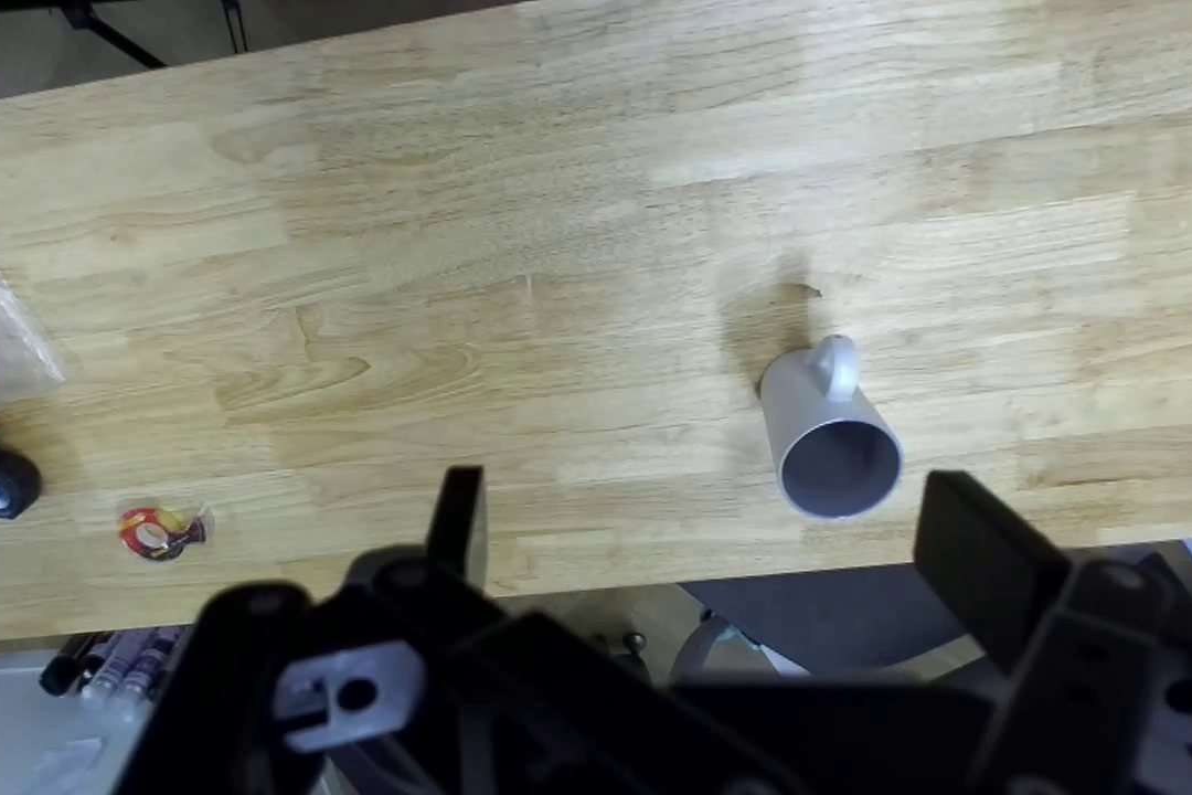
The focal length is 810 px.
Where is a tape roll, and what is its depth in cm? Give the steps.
Location: (156, 533)
Edge pixels: (118, 534), (206, 534)
Span in pixels = 206 - 118 = 88 px
Actual span ~ 8.1 cm
Depth = focal length * actual span / span in pixels = 810 * 8.1 / 88 = 74.6 cm
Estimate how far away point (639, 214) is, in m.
0.610
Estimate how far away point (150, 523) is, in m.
0.770
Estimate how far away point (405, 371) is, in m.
0.687
